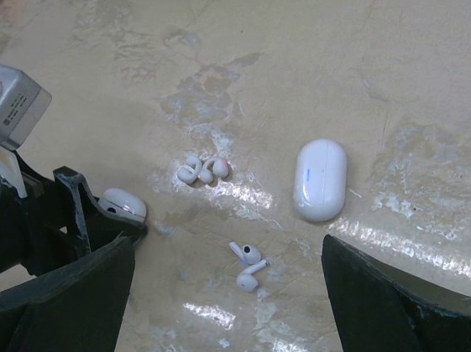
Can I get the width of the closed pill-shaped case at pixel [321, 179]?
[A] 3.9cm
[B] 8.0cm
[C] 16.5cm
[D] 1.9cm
A

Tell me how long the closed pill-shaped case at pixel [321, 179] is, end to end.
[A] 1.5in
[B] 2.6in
B

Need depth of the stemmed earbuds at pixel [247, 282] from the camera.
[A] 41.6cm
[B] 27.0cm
B

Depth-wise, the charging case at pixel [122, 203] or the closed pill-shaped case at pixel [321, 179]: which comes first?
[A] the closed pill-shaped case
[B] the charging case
A

